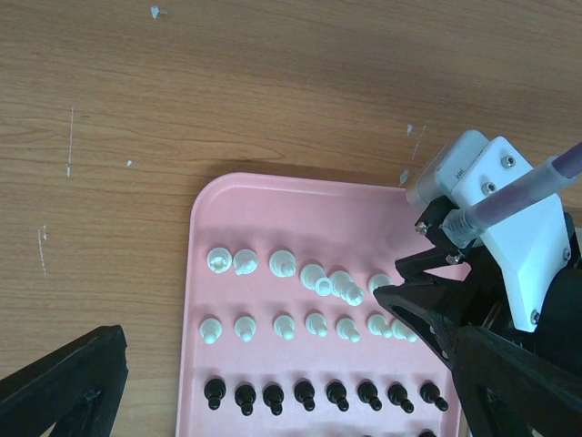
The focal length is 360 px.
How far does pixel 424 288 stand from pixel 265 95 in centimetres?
17.2

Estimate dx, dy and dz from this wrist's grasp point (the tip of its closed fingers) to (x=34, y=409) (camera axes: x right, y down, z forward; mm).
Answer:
(-46, -1, -32)

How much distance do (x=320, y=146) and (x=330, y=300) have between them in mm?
119

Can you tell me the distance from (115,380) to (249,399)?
7.48 inches

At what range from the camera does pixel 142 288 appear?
0.830ft

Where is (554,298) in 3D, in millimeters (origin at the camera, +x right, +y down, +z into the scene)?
(115, 33, 151)

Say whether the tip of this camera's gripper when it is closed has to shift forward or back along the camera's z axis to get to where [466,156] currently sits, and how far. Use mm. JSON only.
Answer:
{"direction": "forward", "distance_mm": 54}

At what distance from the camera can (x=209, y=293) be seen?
258 mm

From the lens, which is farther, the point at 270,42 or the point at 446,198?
the point at 270,42

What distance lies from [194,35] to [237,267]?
168mm

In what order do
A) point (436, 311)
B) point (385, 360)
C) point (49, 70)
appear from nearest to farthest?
1. point (436, 311)
2. point (49, 70)
3. point (385, 360)

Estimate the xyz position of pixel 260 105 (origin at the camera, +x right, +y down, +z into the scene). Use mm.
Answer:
(-20, -85, 262)

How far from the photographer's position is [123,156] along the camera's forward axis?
0.248 meters

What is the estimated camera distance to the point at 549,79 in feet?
0.986

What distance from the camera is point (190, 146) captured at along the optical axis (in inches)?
10.04

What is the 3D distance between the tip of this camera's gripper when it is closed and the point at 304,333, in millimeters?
184

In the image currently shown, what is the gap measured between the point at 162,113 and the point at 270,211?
10.4 centimetres

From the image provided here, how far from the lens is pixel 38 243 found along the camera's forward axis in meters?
0.241

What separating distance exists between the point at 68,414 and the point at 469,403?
0.309ft

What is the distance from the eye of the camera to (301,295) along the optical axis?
0.270 m

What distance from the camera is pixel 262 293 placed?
264 millimetres

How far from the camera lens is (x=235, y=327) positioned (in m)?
0.258

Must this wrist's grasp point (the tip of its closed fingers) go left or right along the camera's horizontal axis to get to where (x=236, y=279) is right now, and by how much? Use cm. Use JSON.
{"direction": "left", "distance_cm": 3.8}

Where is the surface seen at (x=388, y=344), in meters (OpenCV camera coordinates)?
(0.081, 0.099, 0.283)

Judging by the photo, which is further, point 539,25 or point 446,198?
point 539,25

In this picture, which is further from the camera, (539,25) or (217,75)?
(539,25)

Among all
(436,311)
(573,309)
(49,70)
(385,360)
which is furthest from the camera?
(385,360)
